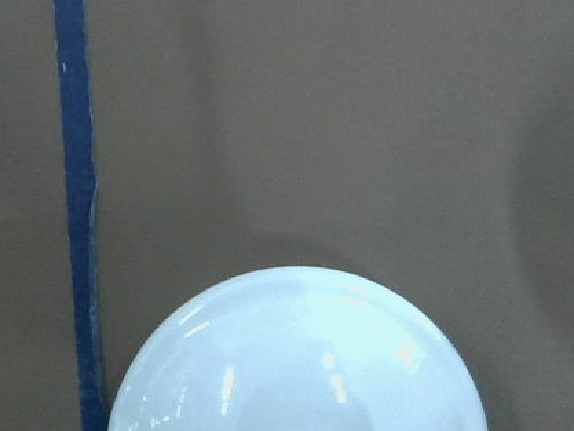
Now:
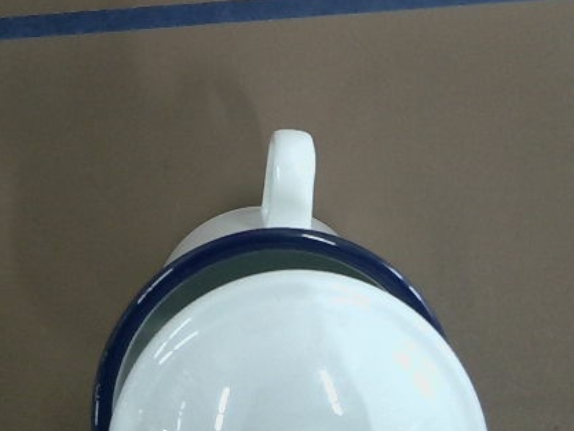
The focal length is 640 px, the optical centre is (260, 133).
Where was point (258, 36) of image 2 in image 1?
out of view
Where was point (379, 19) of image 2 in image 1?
out of view
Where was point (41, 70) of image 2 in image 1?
out of view
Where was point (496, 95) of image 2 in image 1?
out of view
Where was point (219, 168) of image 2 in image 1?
out of view
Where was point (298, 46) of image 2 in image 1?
out of view
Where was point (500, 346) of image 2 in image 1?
out of view
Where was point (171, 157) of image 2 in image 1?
out of view
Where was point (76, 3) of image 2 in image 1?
out of view
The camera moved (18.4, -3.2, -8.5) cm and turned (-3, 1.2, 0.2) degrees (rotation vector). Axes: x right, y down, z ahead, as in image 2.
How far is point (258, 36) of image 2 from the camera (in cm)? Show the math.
Match in image 1: out of view, so can't triangulate
Estimated depth ≈ 28.2 cm
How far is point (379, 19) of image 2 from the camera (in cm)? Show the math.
Match in image 1: out of view, so can't triangulate
Estimated depth ≈ 28.4 cm
